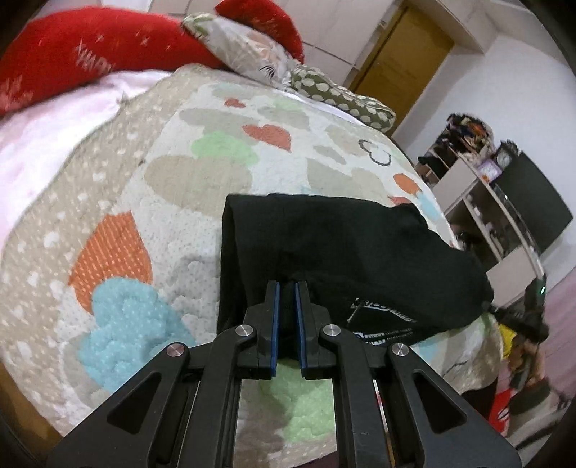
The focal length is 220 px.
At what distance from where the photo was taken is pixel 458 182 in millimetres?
1337

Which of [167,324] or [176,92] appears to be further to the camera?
[176,92]

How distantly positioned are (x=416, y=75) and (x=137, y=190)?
3.53 meters

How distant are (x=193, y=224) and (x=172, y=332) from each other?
0.10 m

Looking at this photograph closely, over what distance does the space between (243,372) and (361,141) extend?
0.60 meters

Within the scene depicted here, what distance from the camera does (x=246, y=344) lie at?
0.07m

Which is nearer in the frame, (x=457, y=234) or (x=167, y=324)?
(x=167, y=324)

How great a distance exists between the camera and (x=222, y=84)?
441 millimetres

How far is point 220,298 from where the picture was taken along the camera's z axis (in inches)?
6.17

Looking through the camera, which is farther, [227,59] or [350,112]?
[350,112]

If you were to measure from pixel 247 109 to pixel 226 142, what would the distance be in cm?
16.2

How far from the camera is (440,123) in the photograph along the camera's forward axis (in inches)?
80.68

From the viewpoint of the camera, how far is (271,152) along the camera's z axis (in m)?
0.32

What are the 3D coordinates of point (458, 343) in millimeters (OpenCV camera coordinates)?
(265, 166, 232)

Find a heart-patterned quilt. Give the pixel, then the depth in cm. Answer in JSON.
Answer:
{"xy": [172, 187], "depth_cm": 20.9}

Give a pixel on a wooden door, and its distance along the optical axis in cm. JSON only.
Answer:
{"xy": [403, 68], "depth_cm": 204.0}

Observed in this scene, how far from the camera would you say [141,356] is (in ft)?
0.34

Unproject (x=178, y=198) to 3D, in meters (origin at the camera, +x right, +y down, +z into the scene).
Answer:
(-0.108, -0.037, 0.203)

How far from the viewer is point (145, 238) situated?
160mm
